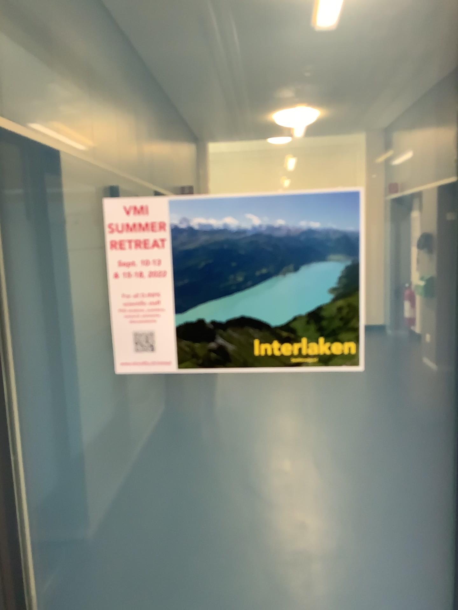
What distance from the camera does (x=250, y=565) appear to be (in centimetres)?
250

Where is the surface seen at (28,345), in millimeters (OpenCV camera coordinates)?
(-1069, 253, 2703)

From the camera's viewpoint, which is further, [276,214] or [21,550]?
[21,550]

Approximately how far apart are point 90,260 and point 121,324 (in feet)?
7.44

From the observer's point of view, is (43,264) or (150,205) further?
(43,264)

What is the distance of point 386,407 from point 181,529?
2404mm

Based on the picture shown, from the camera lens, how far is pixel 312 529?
2779 millimetres

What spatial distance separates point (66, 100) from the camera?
8.57ft

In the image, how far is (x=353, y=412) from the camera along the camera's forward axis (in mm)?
4477

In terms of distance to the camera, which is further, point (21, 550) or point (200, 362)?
point (21, 550)

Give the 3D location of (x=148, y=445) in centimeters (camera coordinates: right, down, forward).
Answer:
(-62, 115, 393)

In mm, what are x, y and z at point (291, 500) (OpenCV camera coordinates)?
(385, 1235, 3078)

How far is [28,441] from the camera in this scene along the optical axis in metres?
2.74

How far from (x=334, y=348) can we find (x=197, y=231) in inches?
11.5

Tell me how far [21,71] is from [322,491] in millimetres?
2817

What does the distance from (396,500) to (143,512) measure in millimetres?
1522

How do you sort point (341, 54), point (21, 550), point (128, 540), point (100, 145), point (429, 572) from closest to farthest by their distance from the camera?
1. point (21, 550)
2. point (429, 572)
3. point (128, 540)
4. point (100, 145)
5. point (341, 54)

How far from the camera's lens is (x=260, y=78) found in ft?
16.0

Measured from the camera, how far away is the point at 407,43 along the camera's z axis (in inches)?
159

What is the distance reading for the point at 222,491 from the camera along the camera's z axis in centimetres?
322

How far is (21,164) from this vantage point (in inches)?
99.1

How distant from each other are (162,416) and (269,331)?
3.87 meters

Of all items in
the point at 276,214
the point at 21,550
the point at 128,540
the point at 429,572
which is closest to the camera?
the point at 276,214
